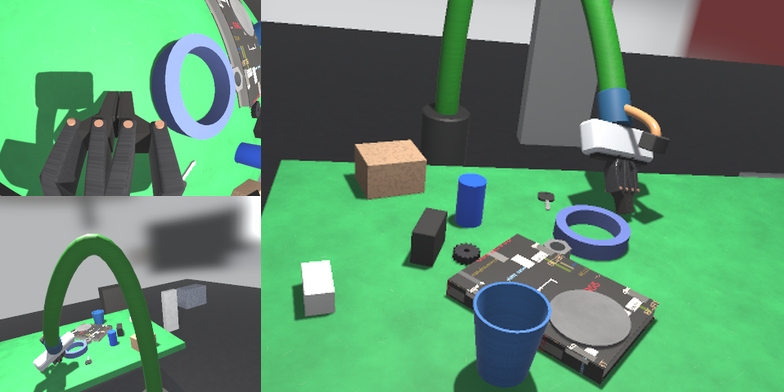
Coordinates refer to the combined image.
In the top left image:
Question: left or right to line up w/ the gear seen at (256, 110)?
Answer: right

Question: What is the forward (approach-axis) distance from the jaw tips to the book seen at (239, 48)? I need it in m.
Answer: 0.076

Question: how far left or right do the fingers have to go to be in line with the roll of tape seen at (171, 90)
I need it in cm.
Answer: right: 3.8

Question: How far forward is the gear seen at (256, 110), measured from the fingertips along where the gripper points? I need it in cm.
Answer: 4.5

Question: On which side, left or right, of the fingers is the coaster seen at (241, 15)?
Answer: right

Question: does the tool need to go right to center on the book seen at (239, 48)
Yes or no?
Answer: Yes.

